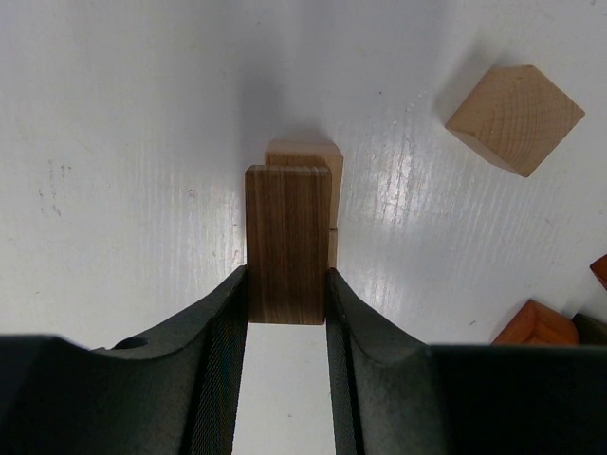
> To make space for a caption beside the tan cube seen at <517, 116>, away from the dark brown block seen at <287, 198>, should the image be padded on the left or right edge?
right
> Nudge the dark brown block seen at <287, 198> a little leftward in the picture: are the tan cube seen at <517, 116> and the dark brown block seen at <287, 198> then further apart or closer together?
further apart
